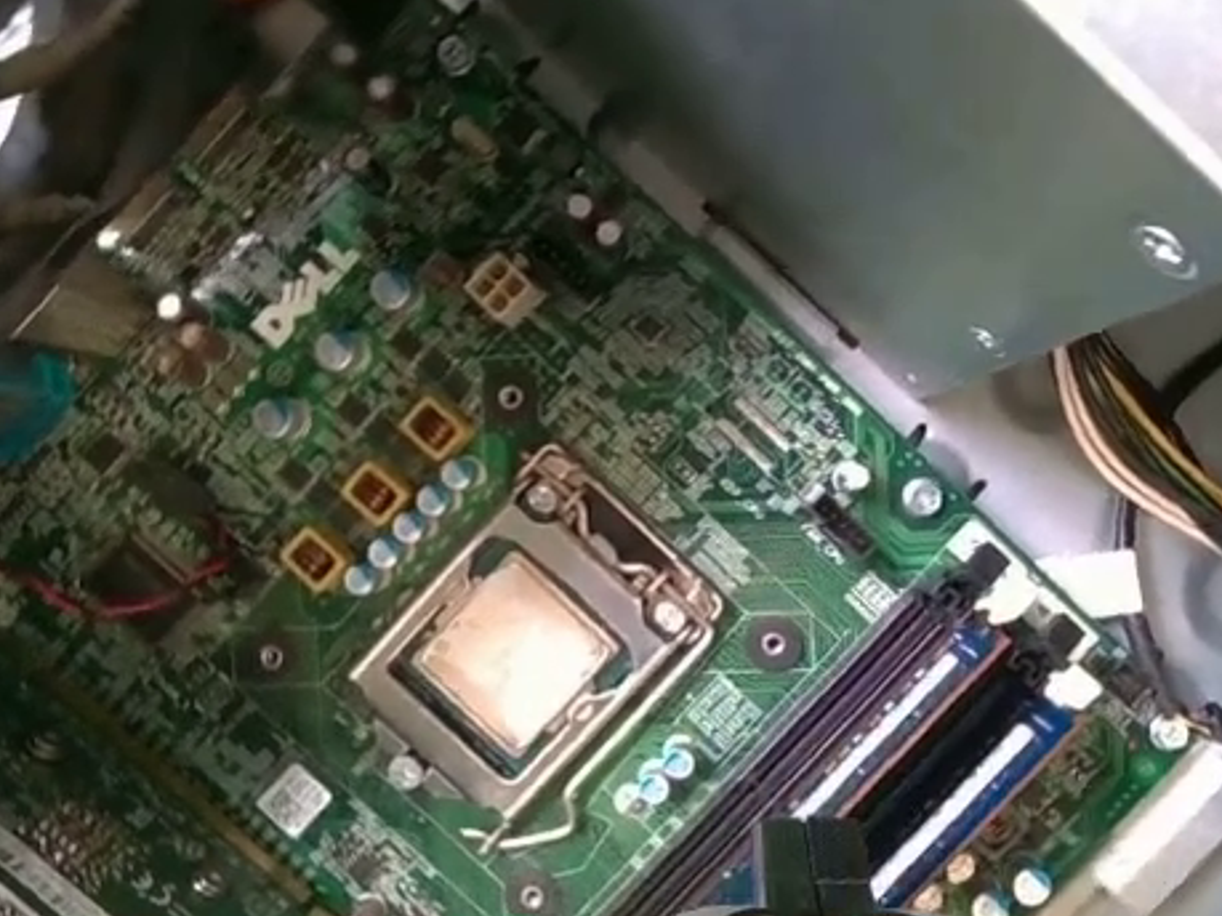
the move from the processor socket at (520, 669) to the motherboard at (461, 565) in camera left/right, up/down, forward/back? Left: 1.2 centimeters / up: 2.1 centimeters / forward: 0.1 centimeters.
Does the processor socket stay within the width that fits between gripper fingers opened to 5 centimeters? No.
